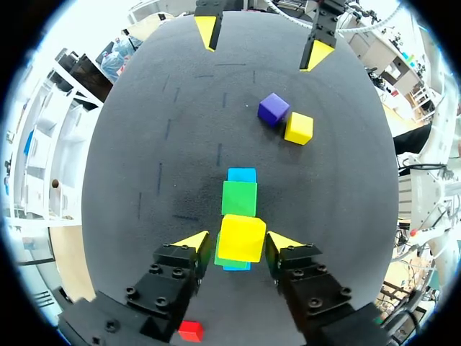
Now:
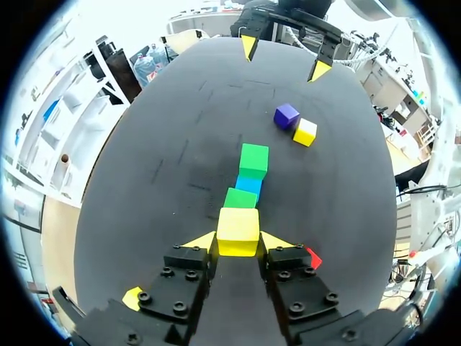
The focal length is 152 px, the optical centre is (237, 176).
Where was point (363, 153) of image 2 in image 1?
[363, 139]
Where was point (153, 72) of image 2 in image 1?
[122, 66]
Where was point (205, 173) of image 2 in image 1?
[189, 199]
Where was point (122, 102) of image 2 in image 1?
[96, 106]
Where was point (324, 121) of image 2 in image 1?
[318, 105]
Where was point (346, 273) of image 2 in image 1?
[347, 270]
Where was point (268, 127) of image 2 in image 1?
[252, 125]
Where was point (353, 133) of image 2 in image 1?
[351, 116]
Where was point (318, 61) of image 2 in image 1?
[315, 41]
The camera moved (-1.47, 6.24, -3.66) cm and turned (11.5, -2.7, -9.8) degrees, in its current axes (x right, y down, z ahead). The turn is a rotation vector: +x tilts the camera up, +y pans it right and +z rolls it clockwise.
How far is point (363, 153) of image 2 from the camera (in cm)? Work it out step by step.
Match in image 1: (363, 139)
Lens distortion: too large to triangulate
Estimated depth ≈ 23.7 cm
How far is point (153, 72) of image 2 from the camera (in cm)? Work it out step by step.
Match in image 1: (122, 66)
Lens distortion: too large to triangulate
Estimated depth ≈ 136.3 cm
